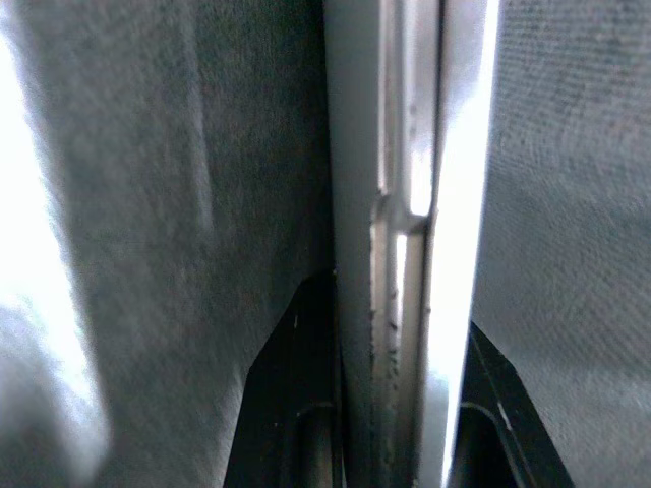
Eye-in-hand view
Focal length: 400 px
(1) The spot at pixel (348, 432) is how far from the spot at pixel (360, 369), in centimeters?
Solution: 1.5 centimeters.
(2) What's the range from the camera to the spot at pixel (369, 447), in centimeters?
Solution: 6.2 centimeters.
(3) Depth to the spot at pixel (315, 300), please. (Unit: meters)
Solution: 0.075 meters.
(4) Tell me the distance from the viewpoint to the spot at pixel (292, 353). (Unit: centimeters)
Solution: 6.7 centimeters.
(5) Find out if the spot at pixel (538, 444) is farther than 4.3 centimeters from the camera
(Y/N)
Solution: Y.
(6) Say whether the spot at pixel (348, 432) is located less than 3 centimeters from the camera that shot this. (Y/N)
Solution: N.
